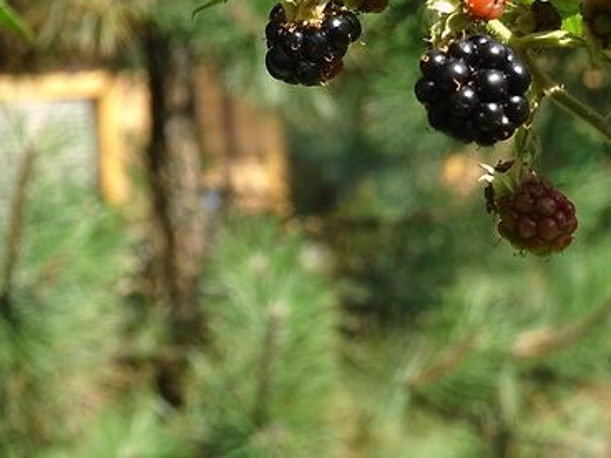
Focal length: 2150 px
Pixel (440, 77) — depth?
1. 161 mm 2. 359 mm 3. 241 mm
2
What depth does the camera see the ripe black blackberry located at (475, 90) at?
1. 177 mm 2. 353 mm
2
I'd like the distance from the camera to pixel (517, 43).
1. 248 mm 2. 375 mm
2
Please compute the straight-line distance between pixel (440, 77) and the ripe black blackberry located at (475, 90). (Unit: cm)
0.8 cm
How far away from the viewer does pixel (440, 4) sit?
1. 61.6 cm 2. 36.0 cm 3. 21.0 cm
2
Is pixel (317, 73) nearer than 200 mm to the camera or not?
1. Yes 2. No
2
